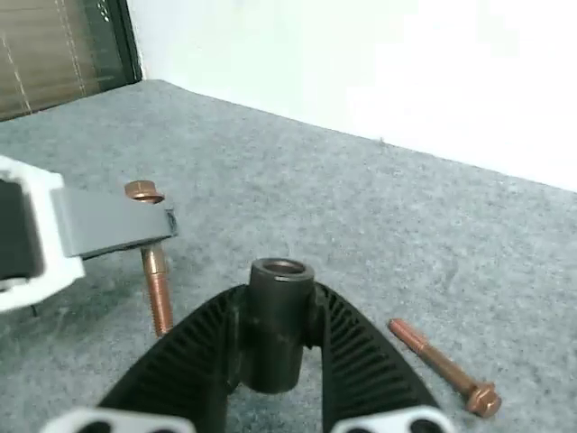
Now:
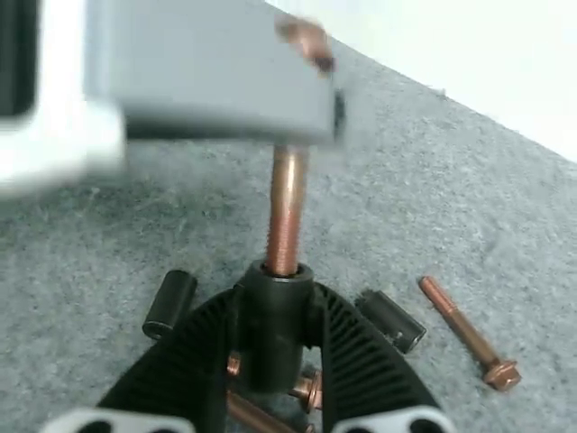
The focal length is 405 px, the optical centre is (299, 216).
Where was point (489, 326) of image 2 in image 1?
[464, 353]
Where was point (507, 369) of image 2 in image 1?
[485, 393]
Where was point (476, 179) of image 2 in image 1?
[426, 213]
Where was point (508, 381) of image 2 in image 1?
[489, 405]
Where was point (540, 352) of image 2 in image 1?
[518, 368]
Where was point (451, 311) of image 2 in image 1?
[423, 347]
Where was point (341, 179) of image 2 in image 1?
[298, 244]
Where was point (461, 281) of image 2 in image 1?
[429, 316]
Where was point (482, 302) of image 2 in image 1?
[453, 331]
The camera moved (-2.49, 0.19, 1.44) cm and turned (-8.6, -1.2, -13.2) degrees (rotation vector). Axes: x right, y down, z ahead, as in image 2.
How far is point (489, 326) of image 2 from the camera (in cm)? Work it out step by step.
In image 1: (464, 353)
Lens distortion: small
With the camera's turn undone = (464, 353) rotated by (8.6, 1.2, 13.2) degrees = (439, 323)
Parallax in x = 439 − 489 = -50 px
Pixels from centre = 439 − 299 = 140 px
Depth = (focal length × move right − pixels from centre × move ahead) ÷ parallax = (405 × (-2.49) − 140 × 1.44) ÷ (-50) = (-1008.45 − 201.6) ÷ (-50) = -1210.05 ÷ (-50) = 24.2 cm
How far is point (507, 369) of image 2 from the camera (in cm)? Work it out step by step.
In image 1: (485, 393)
Lens distortion: small
With the camera's turn undone = (485, 393) rotated by (8.6, 1.2, 13.2) degrees = (448, 362)
Parallax in x = 448 − 507 = -59 px
Pixels from centre = 448 − 299 = 149 px
Depth = (focal length × move right − pixels from centre × move ahead) ÷ parallax = (405 × (-2.49) − 149 × 1.44) ÷ (-59) = (-1008.45 − 214.56) ÷ (-59) = -1223.01 ÷ (-59) = 20.7 cm
